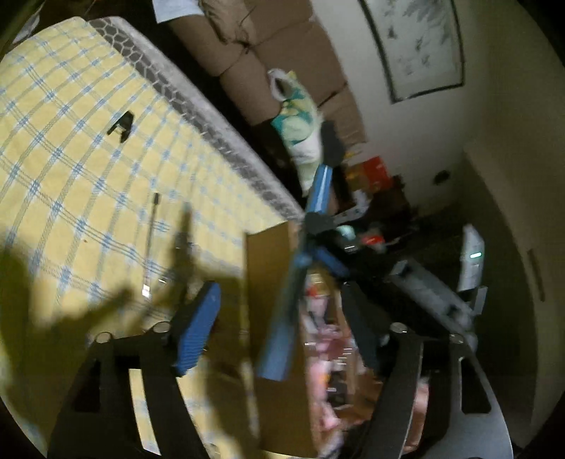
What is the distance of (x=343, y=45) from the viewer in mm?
1140

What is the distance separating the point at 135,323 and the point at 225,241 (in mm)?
190

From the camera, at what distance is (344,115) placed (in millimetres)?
1454

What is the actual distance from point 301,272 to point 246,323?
187mm

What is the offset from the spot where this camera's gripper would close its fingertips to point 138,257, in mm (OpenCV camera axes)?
(-136, -7, 46)

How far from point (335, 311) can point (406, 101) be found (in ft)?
6.865

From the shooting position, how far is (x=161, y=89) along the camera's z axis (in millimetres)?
260

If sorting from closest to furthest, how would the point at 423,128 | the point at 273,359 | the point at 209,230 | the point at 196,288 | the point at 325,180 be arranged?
the point at 273,359, the point at 325,180, the point at 196,288, the point at 209,230, the point at 423,128

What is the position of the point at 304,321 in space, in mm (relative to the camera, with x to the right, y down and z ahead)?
(31, 122, 267)

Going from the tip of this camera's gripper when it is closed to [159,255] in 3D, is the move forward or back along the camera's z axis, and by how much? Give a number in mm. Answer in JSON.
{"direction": "forward", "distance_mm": 71}

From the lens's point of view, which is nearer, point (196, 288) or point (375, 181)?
point (196, 288)

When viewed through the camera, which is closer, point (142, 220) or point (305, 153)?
point (142, 220)

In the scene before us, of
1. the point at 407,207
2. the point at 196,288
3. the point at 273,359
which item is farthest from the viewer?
the point at 407,207

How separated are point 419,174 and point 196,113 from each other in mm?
3032

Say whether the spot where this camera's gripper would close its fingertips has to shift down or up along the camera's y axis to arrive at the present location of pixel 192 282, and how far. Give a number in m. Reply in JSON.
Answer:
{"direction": "down", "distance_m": 0.029}

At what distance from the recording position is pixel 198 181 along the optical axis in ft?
0.976

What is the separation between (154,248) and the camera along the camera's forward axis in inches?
7.76

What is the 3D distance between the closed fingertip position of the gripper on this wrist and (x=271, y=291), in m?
0.182

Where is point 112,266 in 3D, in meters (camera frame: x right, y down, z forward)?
(-0.147, 0.033, 0.147)

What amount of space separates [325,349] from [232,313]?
16.2cm

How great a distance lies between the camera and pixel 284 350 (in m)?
0.136

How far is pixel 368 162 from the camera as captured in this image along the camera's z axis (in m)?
2.222

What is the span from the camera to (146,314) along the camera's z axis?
162mm

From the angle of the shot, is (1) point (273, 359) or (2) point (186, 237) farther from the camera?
(2) point (186, 237)

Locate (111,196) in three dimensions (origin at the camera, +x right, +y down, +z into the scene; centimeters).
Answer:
(-16.3, -3.1, 16.1)

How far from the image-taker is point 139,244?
181 mm

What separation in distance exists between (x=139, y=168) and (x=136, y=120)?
0.235 feet
